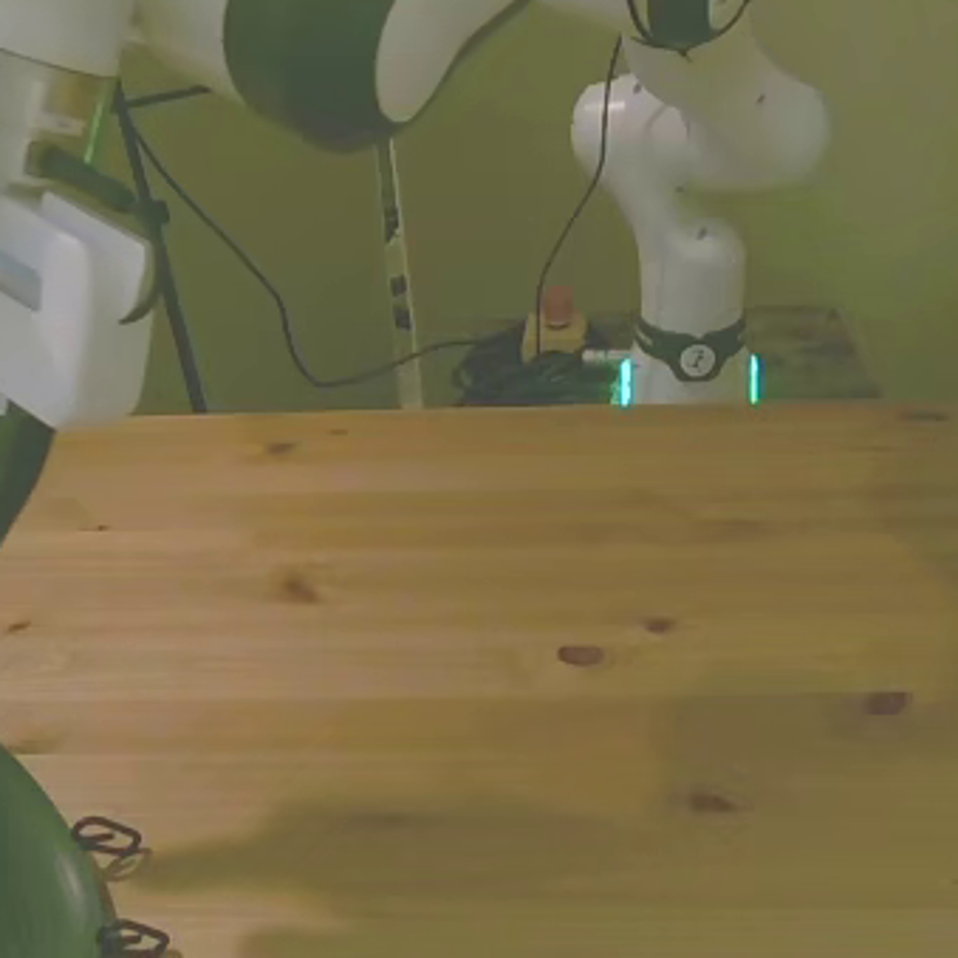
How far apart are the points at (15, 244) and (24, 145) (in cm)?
3.6
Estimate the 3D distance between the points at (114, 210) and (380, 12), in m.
0.124
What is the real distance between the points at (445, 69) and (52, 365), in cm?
20.2
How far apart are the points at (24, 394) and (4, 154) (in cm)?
8.8
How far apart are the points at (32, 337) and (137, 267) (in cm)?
5.0
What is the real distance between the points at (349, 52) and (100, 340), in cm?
14.4
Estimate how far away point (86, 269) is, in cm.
39.4
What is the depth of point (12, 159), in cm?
40.4
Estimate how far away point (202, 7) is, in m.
0.431
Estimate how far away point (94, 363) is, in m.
0.407
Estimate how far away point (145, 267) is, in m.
0.400
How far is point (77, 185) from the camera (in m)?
0.407
